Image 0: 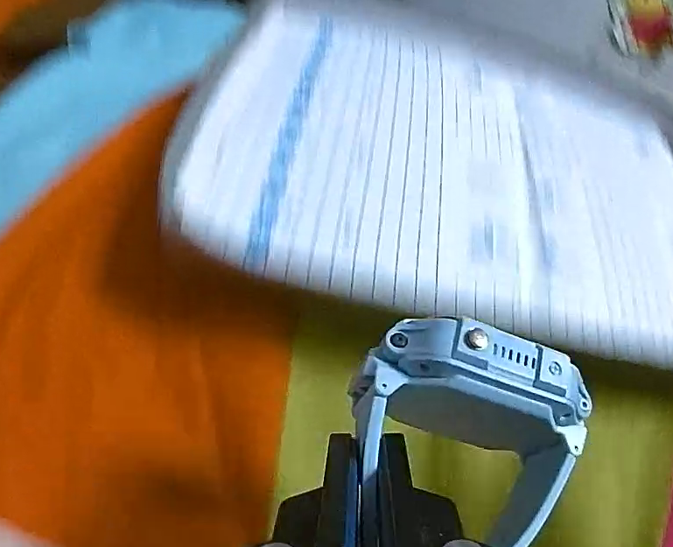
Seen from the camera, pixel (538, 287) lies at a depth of 0.251 m.
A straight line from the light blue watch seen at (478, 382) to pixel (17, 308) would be 0.225 m long.
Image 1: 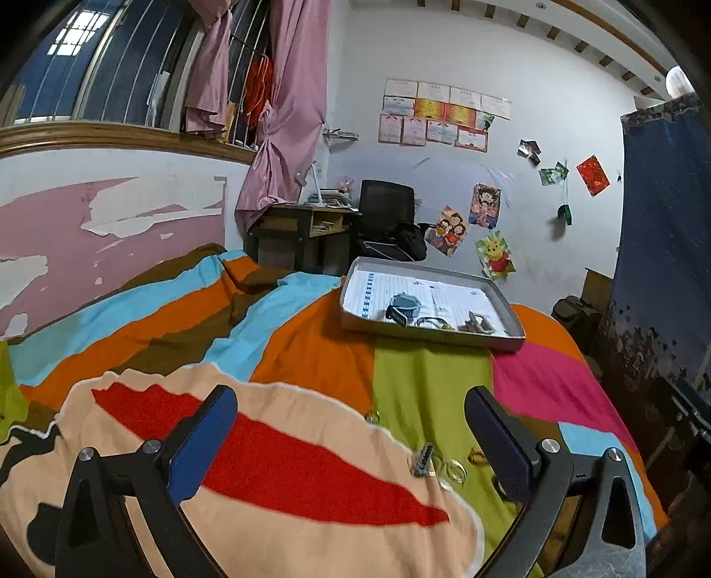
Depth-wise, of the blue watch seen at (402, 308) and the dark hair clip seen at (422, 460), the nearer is the dark hair clip.
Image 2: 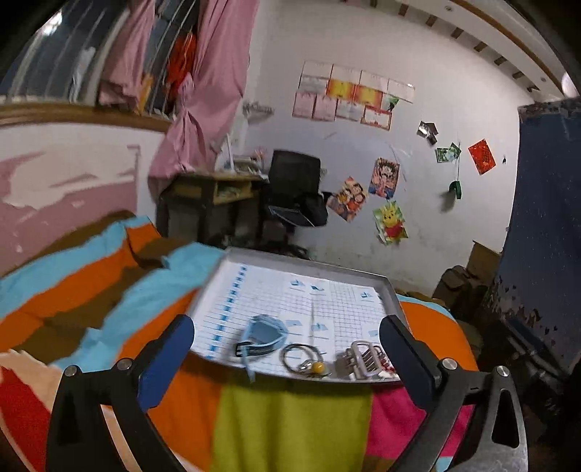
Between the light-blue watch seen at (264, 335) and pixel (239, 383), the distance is 0.078 m.
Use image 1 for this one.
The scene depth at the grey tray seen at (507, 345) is 0.433 m.
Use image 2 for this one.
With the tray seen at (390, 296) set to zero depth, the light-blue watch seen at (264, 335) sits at -0.131 m.
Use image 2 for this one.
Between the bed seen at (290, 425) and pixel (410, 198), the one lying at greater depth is pixel (410, 198).
